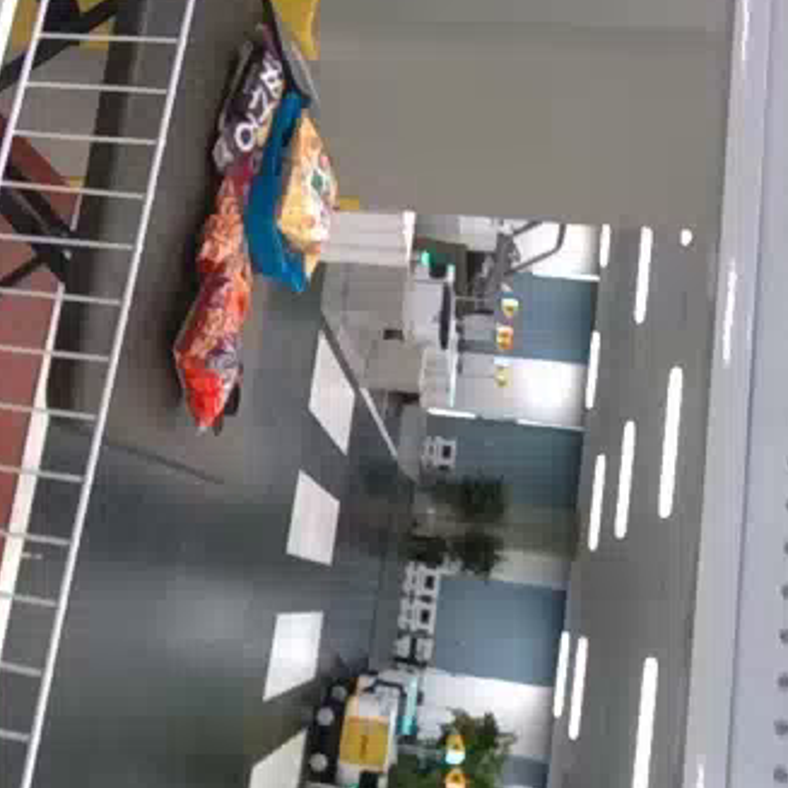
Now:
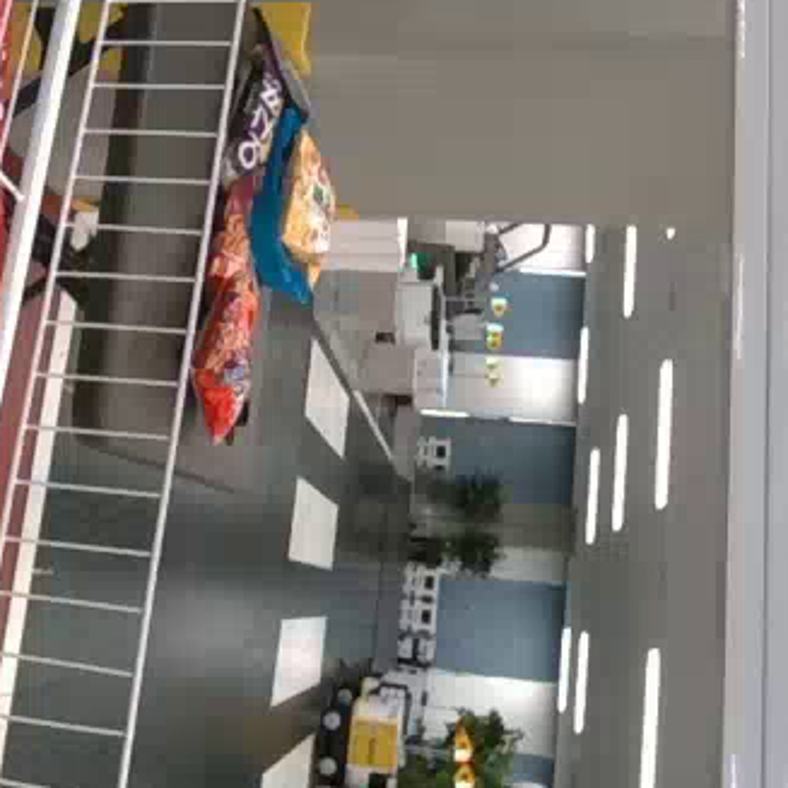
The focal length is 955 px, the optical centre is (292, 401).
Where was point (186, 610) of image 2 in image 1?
[177, 602]
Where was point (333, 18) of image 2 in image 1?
[341, 1]
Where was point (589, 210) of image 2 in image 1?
[598, 210]
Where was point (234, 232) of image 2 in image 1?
[227, 216]
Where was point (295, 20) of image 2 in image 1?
[301, 2]
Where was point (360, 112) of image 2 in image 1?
[366, 99]
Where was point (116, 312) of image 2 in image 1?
[97, 293]
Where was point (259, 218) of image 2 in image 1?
[254, 202]
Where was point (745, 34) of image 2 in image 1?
out of view
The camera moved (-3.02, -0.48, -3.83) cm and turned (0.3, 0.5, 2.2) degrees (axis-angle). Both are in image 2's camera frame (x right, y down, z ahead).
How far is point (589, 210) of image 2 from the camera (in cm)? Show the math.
Match in image 1: (598, 210)
Lens distortion: small
Without the rotation = (598, 210) rotated by (-0.3, -0.5, -2.2) degrees = (581, 204)
Shift in x = 581 - 589 = -8 px, too small to triangulate
Depth by eye ≈ 217.2 cm
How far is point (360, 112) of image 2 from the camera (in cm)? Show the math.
Match in image 1: (366, 99)
Lens distortion: small
Without the rotation = (366, 99) rotated by (-0.3, -0.5, -2.2) degrees = (346, 102)
Shift in x = 346 - 360 = -14 px
Pixels from centre = 346 - 292 = 54 px
Depth = (focal length * move right - pixels from centre * move ahead) / shift = (955 * (-3.02) - 54 * (-3.83)) / (-14) = (-2884.1 - (-206.82)) / (-14) = -2677.28 / (-14) = 191.2 cm
